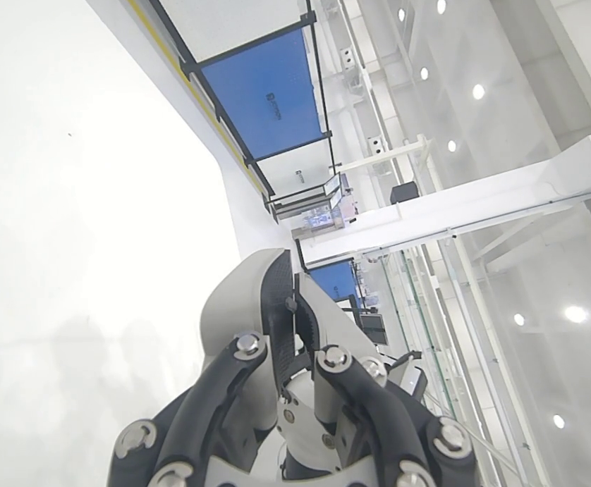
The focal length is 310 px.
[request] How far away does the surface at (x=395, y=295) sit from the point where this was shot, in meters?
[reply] 4.983 meters.
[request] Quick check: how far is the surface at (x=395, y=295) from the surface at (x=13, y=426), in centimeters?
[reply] 516.6 centimeters.
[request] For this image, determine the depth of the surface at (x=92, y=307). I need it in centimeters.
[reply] 26.6 centimeters.
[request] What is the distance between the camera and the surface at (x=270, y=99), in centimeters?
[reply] 226.6 centimeters.
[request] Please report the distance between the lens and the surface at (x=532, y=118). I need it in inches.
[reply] 137.5 inches.
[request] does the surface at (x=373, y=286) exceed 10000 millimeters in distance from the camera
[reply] No.
